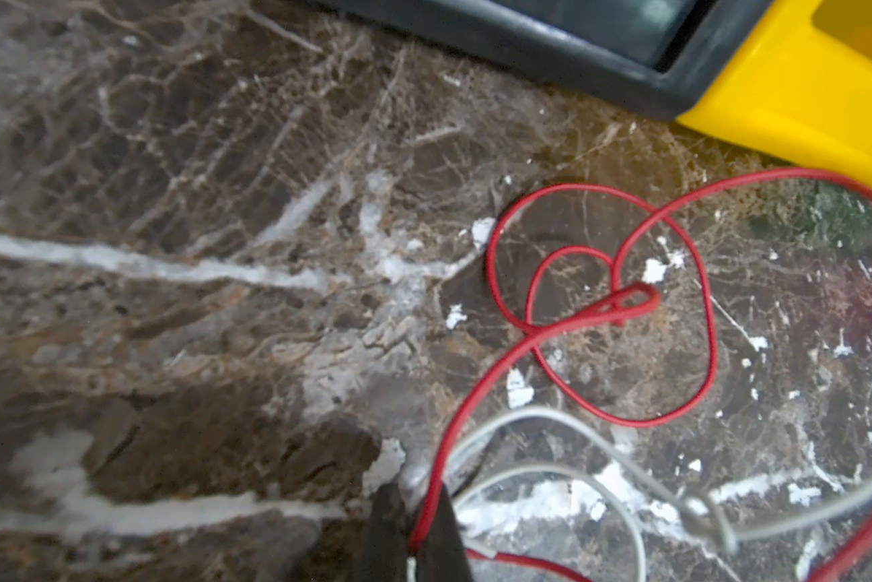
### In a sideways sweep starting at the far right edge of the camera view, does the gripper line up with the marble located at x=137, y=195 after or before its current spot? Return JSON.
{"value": "after"}

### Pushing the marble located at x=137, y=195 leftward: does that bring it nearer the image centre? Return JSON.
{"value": "no"}

